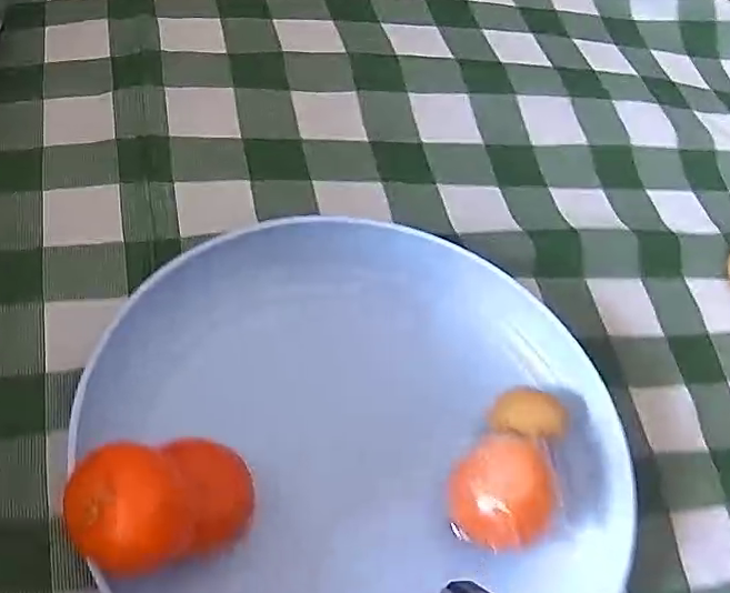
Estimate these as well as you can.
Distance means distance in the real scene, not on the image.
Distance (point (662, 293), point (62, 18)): 33.2 centimeters.
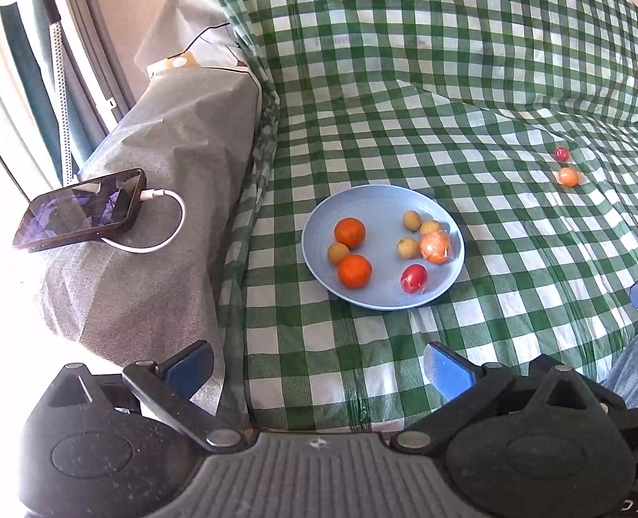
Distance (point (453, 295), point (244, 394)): 25.6 centimeters.
